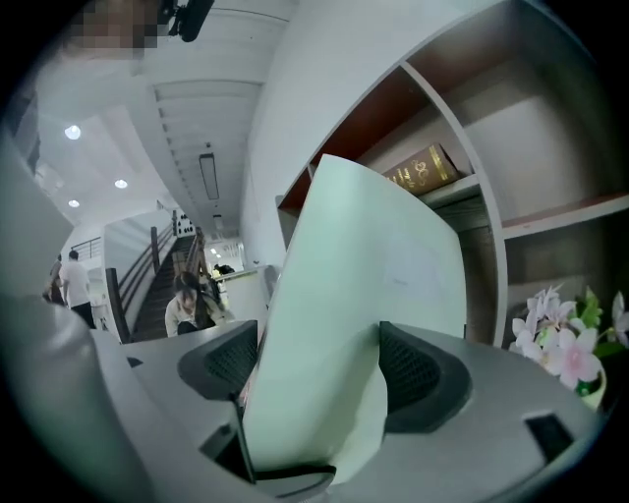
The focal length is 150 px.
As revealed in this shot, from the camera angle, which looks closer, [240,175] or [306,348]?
[306,348]

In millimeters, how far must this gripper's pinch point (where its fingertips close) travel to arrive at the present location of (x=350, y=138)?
377

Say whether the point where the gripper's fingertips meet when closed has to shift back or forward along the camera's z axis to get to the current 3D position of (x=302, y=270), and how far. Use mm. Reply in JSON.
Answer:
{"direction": "back", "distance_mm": 24}

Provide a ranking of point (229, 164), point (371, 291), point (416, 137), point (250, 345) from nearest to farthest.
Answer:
point (250, 345), point (371, 291), point (416, 137), point (229, 164)

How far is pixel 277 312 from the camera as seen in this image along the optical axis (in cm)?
7.4

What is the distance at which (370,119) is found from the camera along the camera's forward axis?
23.4cm

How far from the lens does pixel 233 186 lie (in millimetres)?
2763

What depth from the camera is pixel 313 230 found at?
0.09m

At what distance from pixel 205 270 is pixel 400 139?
15.315 feet

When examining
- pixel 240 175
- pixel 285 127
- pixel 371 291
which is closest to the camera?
pixel 371 291

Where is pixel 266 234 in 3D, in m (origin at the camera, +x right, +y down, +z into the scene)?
(-0.488, -0.182, 1.463)

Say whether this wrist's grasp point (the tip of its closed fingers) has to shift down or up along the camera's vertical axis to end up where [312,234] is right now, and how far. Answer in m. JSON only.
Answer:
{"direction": "up", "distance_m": 0.064}

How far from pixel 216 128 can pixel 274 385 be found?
2.46 meters

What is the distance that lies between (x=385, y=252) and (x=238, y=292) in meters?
1.20

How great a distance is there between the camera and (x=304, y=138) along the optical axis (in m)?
0.59

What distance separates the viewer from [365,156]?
357mm

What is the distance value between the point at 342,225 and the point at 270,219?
126.1 cm

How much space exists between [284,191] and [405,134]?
29.75 inches

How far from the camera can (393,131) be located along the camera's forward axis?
0.885 feet

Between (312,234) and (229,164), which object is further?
(229,164)

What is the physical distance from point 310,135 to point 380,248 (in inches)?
26.69

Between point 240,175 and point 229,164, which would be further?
point 240,175

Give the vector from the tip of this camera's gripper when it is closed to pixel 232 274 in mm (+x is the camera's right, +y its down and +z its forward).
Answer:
(-600, 113, 902)

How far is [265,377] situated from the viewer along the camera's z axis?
0.209ft

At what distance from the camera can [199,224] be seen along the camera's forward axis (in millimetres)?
3649

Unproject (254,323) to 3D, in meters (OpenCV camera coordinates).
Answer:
(-0.036, 0.043, 0.080)

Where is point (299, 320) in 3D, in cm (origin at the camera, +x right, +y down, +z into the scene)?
(-0.8, 3.7, 7.6)
